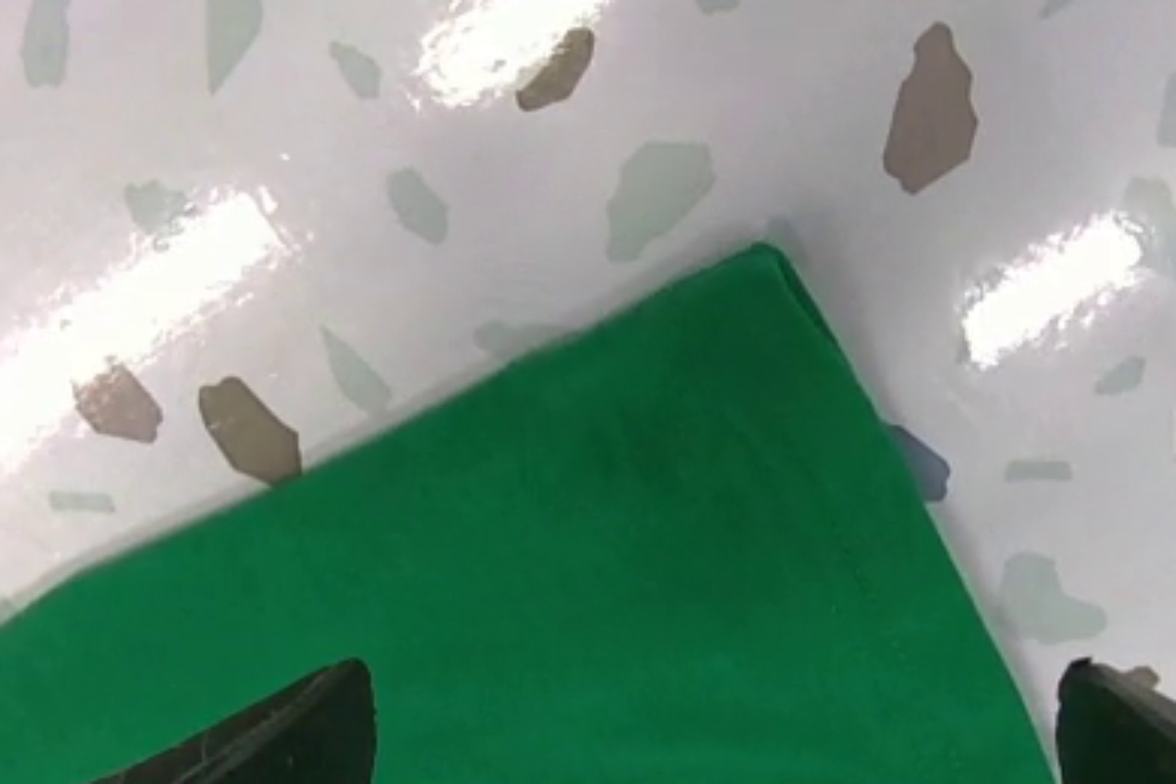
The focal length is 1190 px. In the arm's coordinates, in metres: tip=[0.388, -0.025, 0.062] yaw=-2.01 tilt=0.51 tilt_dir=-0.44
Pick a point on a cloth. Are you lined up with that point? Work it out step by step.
Cloth: at (716, 719)
Where the gripper would land: (717, 547)
Offset right in the image: about -0.001 m
Offset up in the image: about -0.034 m
Image right, in the arm's axes = (cos(yaw), sin(yaw)) = (cos(-2.01), sin(-2.01)) = (-0.425, -0.905)
Image up, in the arm's axes = (-sin(yaw), cos(yaw)) = (0.905, -0.425)
Move = offset right * image right + offset up * image up = -0.001 * (-0.425, -0.905) + (-0.034) * (0.905, -0.425) = (-0.030, 0.015) m
Goal = tip + move = (0.388, -0.025) + (-0.030, 0.015) = (0.358, -0.010) m
Distance to move = sqrt((-0.030)^2 + 0.015^2) = 0.034 m
Lined up (within 0.02 m)? 0.034 >= 0.02, so no
